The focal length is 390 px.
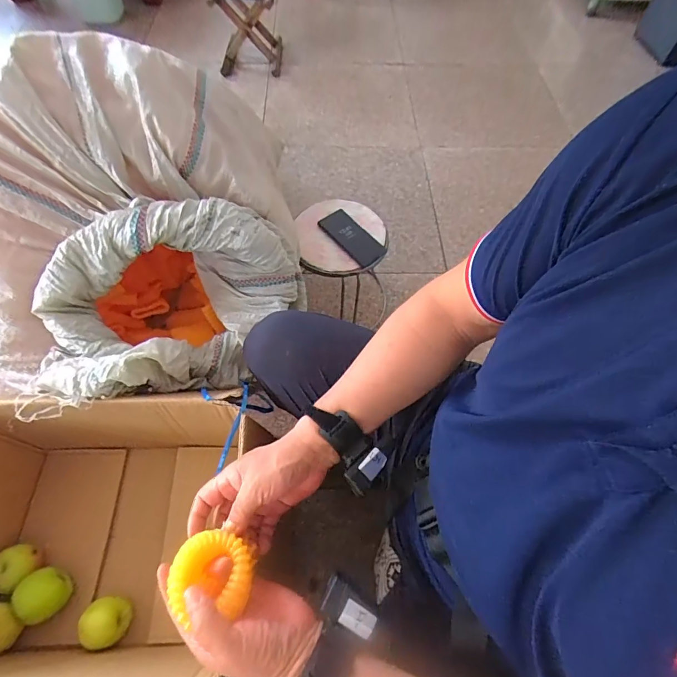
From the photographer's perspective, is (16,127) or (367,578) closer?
(16,127)

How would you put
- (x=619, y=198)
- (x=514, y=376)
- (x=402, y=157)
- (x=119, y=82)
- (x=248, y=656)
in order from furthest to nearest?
(x=402, y=157) → (x=119, y=82) → (x=248, y=656) → (x=514, y=376) → (x=619, y=198)

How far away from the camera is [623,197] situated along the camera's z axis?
0.695ft

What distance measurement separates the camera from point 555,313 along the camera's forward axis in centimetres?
24.4

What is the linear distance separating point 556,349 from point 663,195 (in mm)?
96

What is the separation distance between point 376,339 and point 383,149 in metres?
1.567

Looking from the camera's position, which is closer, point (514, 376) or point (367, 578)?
point (514, 376)

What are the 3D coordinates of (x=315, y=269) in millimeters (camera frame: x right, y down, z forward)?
(-51, -155, 870)

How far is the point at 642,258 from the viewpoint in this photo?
0.199 meters

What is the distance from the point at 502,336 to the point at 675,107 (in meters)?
0.165

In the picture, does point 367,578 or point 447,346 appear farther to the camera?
point 367,578

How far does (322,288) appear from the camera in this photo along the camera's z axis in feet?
3.835

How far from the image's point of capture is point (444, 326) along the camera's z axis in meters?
0.408

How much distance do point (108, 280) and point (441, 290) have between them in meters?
0.516

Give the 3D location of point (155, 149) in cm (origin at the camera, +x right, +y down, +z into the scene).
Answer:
(-29.4, -30.4, 62.2)

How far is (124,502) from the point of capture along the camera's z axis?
67.2 cm

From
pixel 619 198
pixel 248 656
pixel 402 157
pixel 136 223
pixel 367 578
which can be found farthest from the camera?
pixel 402 157

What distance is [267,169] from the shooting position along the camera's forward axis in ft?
2.553

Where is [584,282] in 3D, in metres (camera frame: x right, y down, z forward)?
(0.143, -0.033, 0.226)

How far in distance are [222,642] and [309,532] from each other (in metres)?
0.537

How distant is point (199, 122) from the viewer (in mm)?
682

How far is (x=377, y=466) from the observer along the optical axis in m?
0.423

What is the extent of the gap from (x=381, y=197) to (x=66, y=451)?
4.110ft
